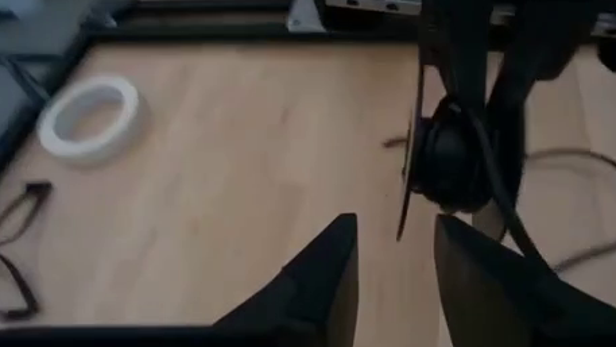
dist the spot at (321, 57) to the spot at (283, 344)?
A: 168.9 cm
B: 112.4 cm
C: 74.8 cm
D: 49.8 cm
D
distance camera the spot at (440, 3)
A: 17.5 cm
B: 8.2 cm
C: 37.4 cm
A
From the camera, how far is the spot at (283, 344)?
A: 4.0 cm
B: 13.2 cm
C: 7.3 cm
D: 24.0 cm
A
Which one is closer up, the spot at (370, 158) or the spot at (483, 57)?
A: the spot at (370, 158)
B: the spot at (483, 57)
B
